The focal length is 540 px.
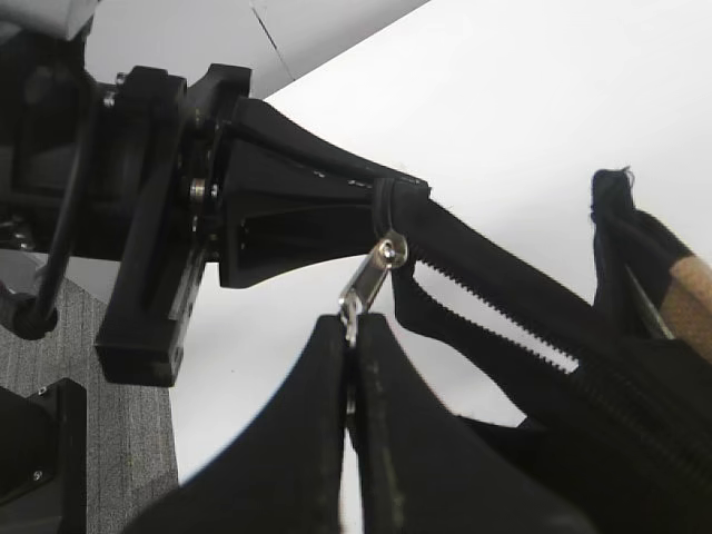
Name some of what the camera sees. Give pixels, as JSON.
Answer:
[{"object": "teeth", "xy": [490, 292]}]

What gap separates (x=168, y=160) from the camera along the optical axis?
0.599 ft

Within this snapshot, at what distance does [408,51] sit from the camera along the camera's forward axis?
535 mm

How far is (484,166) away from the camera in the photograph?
1.360 ft

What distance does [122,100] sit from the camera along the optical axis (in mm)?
182

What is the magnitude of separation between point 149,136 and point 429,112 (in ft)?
1.076

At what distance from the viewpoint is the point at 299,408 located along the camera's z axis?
0.268 feet

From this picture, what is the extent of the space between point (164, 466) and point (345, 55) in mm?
1069

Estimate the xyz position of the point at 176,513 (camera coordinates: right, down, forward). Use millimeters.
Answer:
(-19, 27, 57)

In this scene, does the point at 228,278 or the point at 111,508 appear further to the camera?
the point at 111,508

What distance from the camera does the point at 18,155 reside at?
0.173 metres

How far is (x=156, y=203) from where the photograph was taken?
177mm

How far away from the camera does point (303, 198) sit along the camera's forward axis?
18.9 centimetres

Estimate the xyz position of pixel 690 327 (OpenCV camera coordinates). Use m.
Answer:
(0.082, 0.020, 0.137)

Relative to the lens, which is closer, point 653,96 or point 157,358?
point 157,358

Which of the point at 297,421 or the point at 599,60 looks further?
the point at 599,60

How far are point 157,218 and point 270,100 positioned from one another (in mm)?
436

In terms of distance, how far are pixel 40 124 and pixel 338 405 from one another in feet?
0.477
